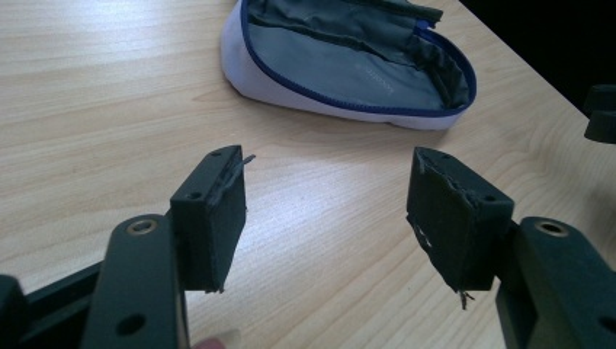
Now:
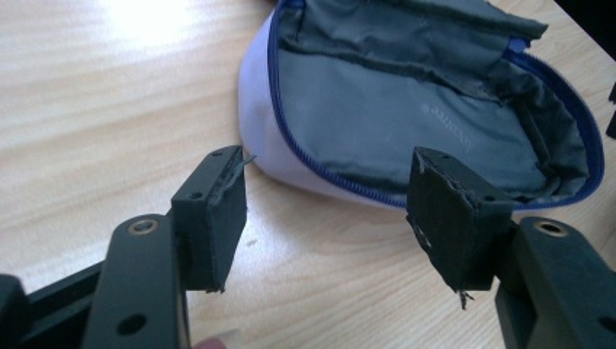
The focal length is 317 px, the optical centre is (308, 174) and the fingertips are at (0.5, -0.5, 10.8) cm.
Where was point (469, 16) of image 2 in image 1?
[384, 2]
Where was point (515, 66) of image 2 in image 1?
[422, 39]
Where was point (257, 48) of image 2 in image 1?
[233, 18]
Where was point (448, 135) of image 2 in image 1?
[375, 84]
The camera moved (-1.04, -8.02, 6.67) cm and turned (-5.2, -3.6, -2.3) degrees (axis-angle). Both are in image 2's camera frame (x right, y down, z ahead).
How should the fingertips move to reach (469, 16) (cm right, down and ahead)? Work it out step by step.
Same point in image 1: (384, 2)
Lens distortion: small
With the camera's turn undone = (384, 2) rotated by (5.2, 3.6, 2.3) degrees = (418, -37)
Parallax in y = -37 - 16 = -53 px
Pixels from centre = -37 - 174 = -211 px
Depth = (focal length * move down - pixels from centre * move ahead) / parallax = (317 * (-8.02) - (-211) * 6.67) / (-53) = (-2542.34 - (-1407.37)) / (-53) = -1134.97 / (-53) = 21.4 cm
Right of the camera ~ 11.1 cm
Down from the camera ~ -10.9 cm
Offset = (right, down, depth) - fingertips = (11.1, -10.9, 21.4) - (0.5, -0.5, 10.8) = (10.6, -10.4, 10.6) cm
If I closed now, would that point be between the fingertips? no
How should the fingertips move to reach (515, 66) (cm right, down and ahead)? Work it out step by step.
Same point in image 1: (422, 39)
Lens distortion: small
With the camera's turn undone = (422, 39) rotated by (5.2, 3.6, 2.3) degrees = (457, 5)
Parallax in y = 5 - 66 = -61 px
Pixels from centre = 5 - 174 = -169 px
Depth = (focal length * move down - pixels from centre * move ahead) / parallax = (317 * (-8.02) - (-169) * 6.67) / (-61) = (-2542.34 - (-1127.23)) / (-61) = -1415.11 / (-61) = 23.2 cm
Right of the camera ~ 15.4 cm
Down from the camera ~ -8.0 cm
Offset = (right, down, depth) - fingertips = (15.4, -8.0, 23.2) - (0.5, -0.5, 10.8) = (14.9, -7.5, 12.4) cm
If I closed now, would that point be between the fingertips? no
